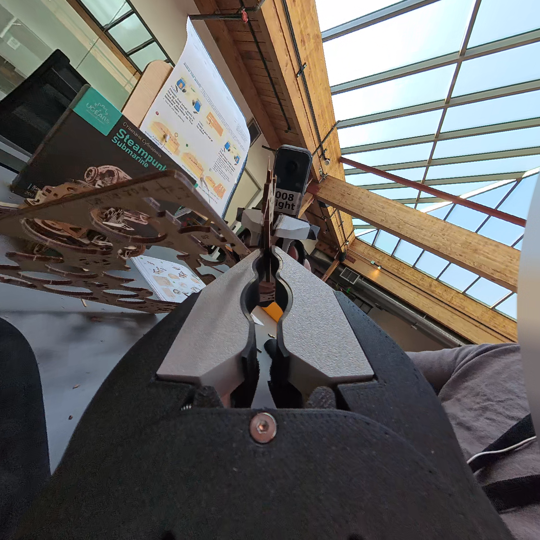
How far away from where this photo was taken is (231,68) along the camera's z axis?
3894mm

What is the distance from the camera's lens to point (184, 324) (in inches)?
3.19

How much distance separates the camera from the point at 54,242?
0.122m

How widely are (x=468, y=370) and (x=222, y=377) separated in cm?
42.2

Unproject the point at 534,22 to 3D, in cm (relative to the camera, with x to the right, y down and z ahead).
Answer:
(341.4, -319.3, 292.4)

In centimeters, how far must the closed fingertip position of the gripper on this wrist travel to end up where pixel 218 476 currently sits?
12.2

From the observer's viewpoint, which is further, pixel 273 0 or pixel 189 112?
pixel 273 0

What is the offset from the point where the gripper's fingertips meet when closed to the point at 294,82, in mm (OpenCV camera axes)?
(378, -2829, 3279)

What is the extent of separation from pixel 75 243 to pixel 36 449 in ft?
0.689

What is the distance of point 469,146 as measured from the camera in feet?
15.526

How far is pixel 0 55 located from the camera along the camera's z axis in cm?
253.6

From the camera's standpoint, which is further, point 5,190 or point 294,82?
point 294,82

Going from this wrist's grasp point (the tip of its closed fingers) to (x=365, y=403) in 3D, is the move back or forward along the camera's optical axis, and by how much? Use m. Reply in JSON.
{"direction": "back", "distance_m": 0.095}

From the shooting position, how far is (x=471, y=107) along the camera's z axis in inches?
157.94

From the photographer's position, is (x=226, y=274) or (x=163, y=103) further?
(x=163, y=103)

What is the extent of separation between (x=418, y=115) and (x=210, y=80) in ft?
17.646

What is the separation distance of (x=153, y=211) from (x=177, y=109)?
56.3cm

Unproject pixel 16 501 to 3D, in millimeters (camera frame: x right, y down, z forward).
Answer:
(-81, 74, 73)

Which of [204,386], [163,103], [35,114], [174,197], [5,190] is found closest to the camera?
[204,386]

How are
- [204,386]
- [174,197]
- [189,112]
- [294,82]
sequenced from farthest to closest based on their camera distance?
[294,82], [189,112], [174,197], [204,386]

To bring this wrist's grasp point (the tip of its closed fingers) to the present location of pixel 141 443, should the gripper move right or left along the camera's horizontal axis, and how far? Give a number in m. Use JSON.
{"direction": "left", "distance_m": 0.027}

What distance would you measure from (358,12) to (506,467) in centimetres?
496.8

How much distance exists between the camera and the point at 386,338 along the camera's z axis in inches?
2.96

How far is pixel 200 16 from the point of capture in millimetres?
2973

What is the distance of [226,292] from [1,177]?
1.416 ft

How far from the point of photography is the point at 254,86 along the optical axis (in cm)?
429.6

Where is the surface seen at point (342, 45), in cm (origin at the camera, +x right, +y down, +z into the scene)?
(113.9, -354.2, 357.8)
